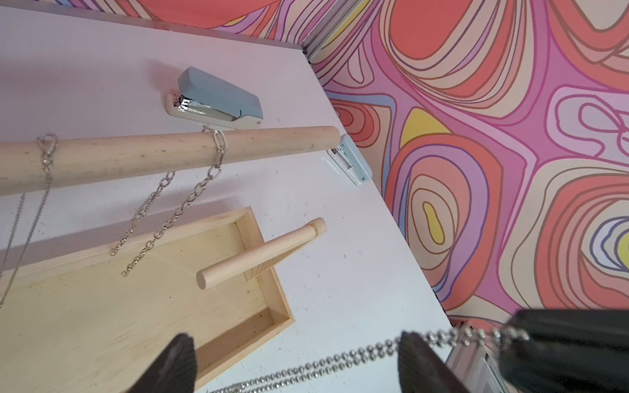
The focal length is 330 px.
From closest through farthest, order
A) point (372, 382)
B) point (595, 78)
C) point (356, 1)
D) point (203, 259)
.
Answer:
point (203, 259)
point (372, 382)
point (595, 78)
point (356, 1)

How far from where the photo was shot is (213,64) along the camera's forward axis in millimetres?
557

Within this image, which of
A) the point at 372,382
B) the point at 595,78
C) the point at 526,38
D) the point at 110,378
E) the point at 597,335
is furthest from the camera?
the point at 526,38

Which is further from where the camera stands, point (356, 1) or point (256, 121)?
point (356, 1)

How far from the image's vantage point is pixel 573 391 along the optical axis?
81 millimetres

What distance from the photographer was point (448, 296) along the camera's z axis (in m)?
0.789

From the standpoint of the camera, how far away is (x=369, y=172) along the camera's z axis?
0.688m

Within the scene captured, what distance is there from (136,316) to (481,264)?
26.21 inches

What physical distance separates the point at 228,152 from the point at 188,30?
0.502 metres

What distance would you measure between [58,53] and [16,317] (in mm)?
293

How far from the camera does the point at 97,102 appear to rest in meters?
0.388

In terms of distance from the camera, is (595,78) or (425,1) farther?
(425,1)

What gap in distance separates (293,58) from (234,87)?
31.2 cm

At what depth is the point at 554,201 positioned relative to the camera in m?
0.622

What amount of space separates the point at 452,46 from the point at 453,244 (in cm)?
39.6

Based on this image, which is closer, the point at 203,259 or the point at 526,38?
the point at 203,259

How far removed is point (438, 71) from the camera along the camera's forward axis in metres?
0.686

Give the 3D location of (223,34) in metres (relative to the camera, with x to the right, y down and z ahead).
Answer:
(-0.187, -0.311, 0.630)

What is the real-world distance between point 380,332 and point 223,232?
12.34 inches

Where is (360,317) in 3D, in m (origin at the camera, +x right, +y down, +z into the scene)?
(0.073, 0.182, 0.553)

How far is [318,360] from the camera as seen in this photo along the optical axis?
464 millimetres

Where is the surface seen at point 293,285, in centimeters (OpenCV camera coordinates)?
(-3.2, 11.9, 48.5)

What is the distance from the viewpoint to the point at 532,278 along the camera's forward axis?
2.215 feet
